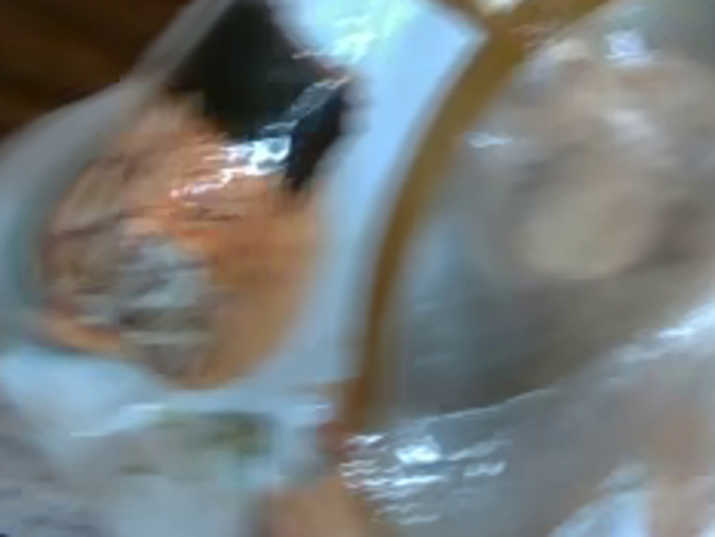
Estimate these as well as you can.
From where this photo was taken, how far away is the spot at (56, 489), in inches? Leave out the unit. 5.8
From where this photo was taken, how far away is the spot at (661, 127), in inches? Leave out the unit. 4.2
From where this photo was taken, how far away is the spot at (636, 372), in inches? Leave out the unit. 4.4
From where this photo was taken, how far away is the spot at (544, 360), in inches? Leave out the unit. 4.3
